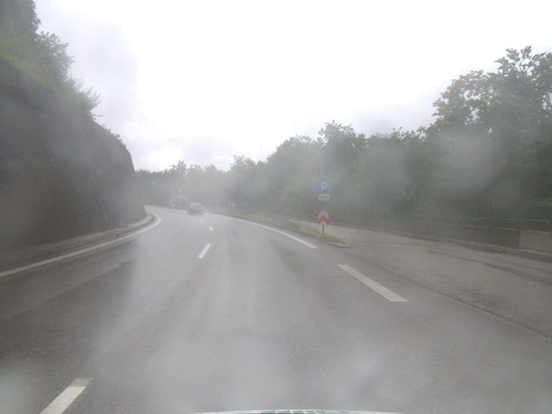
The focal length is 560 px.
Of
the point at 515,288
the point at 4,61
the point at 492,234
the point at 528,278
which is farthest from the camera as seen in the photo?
the point at 492,234

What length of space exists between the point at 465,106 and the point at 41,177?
156 ft

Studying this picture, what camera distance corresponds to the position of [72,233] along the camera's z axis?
22.2 metres

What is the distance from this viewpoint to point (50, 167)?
2147 cm

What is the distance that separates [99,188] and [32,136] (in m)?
8.72

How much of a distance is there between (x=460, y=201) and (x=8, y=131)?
30.1 meters

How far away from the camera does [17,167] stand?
59.0ft

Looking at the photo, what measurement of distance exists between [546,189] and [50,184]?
25327 millimetres

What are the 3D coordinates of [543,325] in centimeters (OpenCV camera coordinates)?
(350, 148, 730)

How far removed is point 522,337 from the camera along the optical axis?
6489 mm

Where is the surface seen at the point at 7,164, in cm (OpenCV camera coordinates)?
(-845, -127, 1752)

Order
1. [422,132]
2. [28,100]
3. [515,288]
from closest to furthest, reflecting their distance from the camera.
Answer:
[515,288] < [28,100] < [422,132]

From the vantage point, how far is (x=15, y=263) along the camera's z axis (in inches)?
566

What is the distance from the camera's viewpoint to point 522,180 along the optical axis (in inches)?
1167

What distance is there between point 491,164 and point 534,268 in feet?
81.8

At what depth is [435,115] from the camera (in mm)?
62476

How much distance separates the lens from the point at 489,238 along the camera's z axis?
25.5 meters

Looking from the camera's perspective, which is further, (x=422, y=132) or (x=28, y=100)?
(x=422, y=132)

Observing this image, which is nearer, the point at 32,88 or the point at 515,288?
the point at 515,288

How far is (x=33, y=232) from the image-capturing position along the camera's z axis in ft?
60.1

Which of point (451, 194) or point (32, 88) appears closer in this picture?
point (32, 88)

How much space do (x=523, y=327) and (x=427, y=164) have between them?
46.8 m

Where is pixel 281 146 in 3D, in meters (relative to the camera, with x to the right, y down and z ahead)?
(0.26, -2.77, 26.72)
